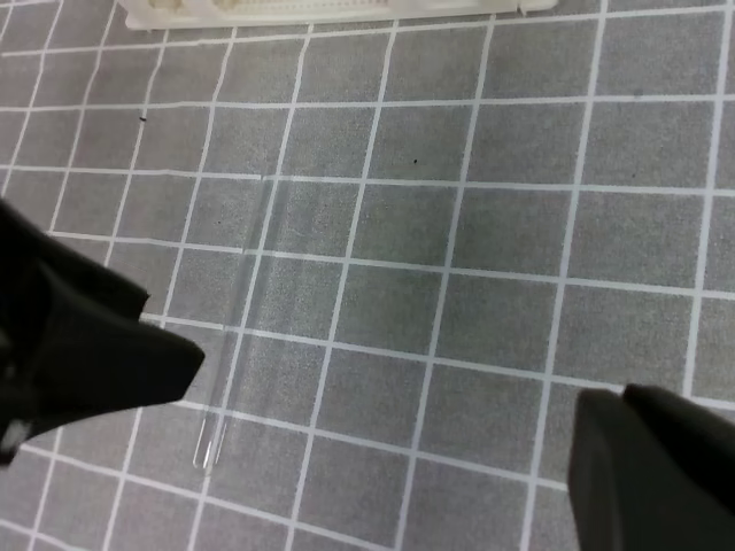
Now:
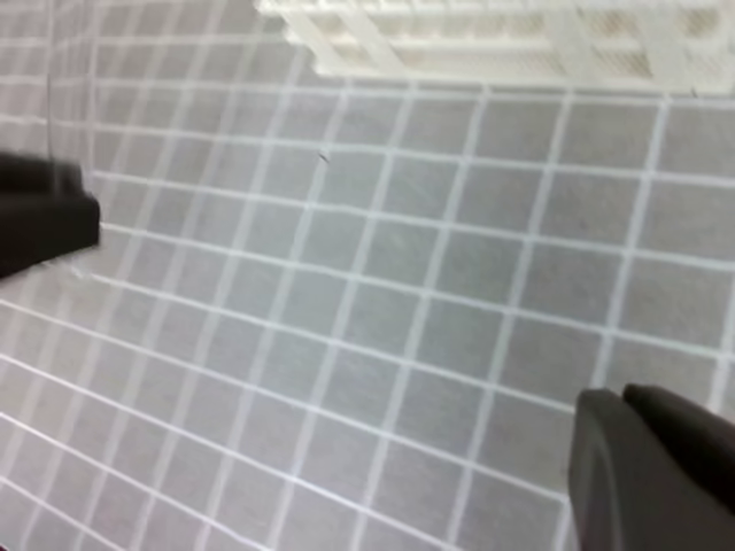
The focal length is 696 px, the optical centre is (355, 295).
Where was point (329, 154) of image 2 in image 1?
[146, 112]
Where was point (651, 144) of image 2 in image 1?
[480, 68]
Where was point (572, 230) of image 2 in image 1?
[408, 168]
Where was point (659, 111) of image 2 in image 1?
[487, 34]
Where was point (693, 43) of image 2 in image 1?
out of view
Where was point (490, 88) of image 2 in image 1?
[315, 27]
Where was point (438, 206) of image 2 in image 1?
[269, 158]
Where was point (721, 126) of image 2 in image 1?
[549, 42]
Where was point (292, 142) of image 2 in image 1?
[109, 106]
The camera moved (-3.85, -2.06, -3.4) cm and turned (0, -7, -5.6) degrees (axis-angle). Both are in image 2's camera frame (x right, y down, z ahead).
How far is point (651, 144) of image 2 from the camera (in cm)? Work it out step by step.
Same point in image 1: (480, 68)
Lens distortion: small
Corrected for the turn = (480, 68) rotated by (0, 7, 5.6) degrees = (593, 79)
Parallax in y = 79 - 144 = -65 px
Pixels from centre = 79 - 295 = -216 px
Depth = (focal length * move down - pixels from centre * move ahead) / parallax = (696 * (-2.06) - (-216) * (-3.4)) / (-65) = (-1433.76 - 734.4) / (-65) = -2168.16 / (-65) = 33.4 cm
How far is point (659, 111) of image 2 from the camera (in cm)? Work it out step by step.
Same point in image 1: (487, 34)
Lens distortion: small
Corrected for the turn = (487, 34) rotated by (0, 7, 5.6) degrees = (604, 44)
Parallax in y = 44 - 111 = -67 px
Pixels from centre = 44 - 295 = -251 px
Depth = (focal length * move down - pixels from centre * move ahead) / parallax = (696 * (-2.06) - (-251) * (-3.4)) / (-67) = (-1433.76 - 853.4) / (-67) = -2287.16 / (-67) = 34.1 cm
